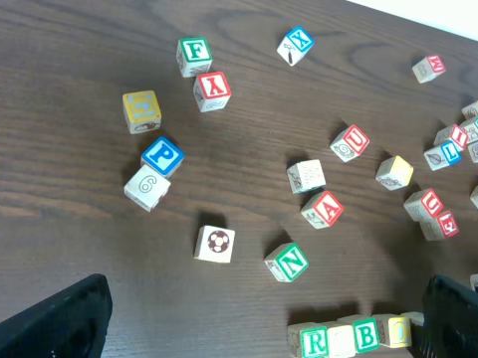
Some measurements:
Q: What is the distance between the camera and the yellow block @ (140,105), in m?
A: I'd say 0.311 m.
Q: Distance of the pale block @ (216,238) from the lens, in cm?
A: Roughly 30.5 cm from the viewpoint.
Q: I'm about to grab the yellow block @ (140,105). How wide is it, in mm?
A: Probably around 30 mm.
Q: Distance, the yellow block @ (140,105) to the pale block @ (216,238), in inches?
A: It's about 5.8 in.
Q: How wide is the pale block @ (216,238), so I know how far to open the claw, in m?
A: Looks like 0.034 m.
